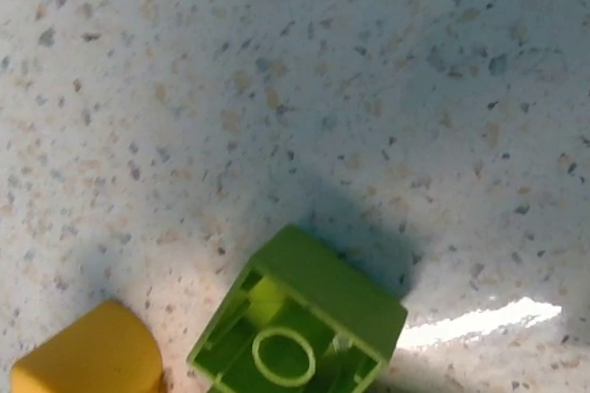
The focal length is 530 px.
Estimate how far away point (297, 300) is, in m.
0.095
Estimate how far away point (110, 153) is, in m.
0.124
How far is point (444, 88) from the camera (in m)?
0.097
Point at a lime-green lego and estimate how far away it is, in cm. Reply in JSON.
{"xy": [304, 332], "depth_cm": 10.1}
